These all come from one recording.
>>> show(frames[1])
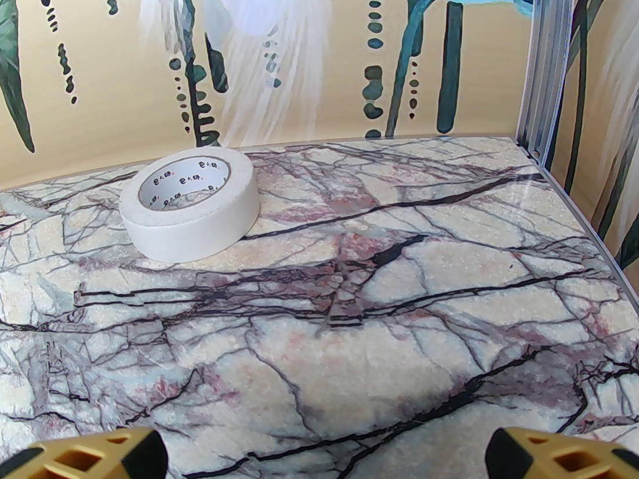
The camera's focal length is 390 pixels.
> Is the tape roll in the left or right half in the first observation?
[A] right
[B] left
B
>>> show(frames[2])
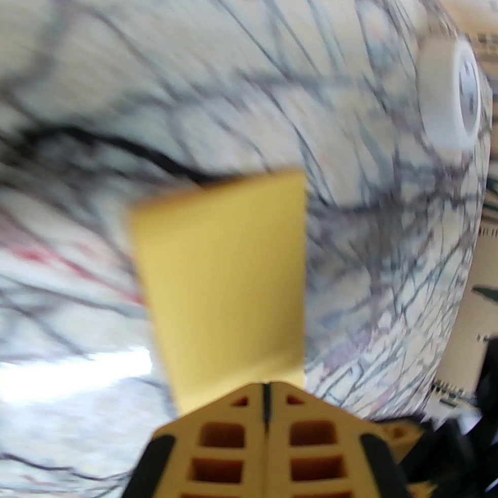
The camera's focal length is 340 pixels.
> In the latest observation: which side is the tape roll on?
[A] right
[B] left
A
